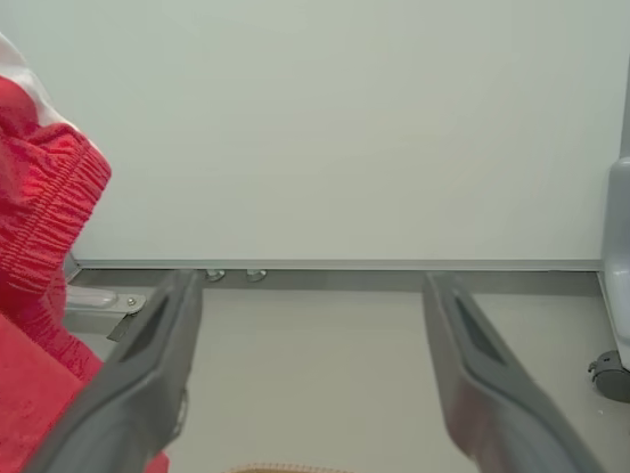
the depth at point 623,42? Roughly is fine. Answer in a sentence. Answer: Relative to the camera, point 623,42 sits at a depth of 66 cm.
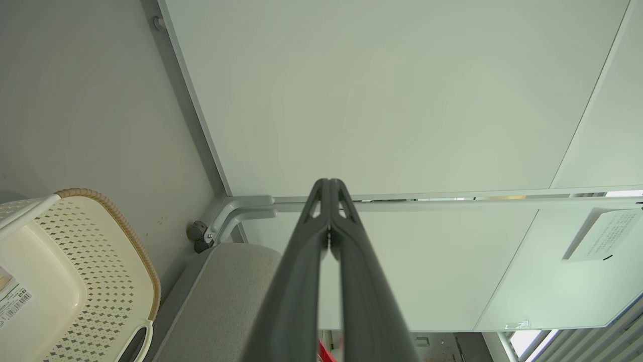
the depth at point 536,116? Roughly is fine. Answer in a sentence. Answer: Relative to the camera, point 536,116 sits at a depth of 69 cm.
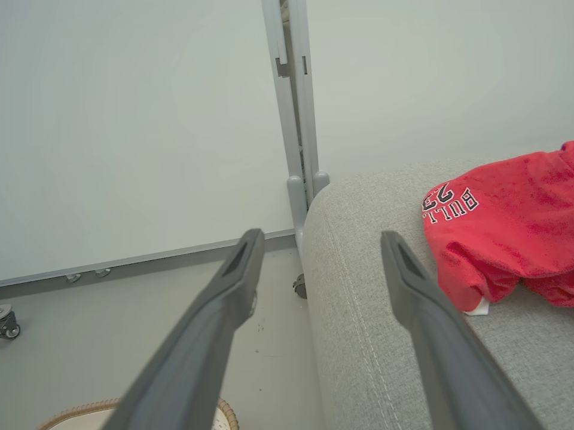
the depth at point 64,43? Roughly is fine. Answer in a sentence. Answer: Relative to the camera, point 64,43 sits at a depth of 56 cm.
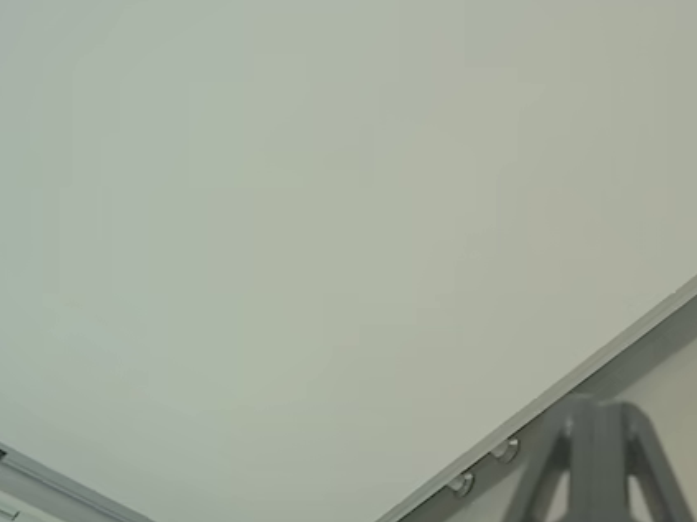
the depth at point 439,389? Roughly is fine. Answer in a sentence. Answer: Relative to the camera, point 439,389 sits at a depth of 93 cm.
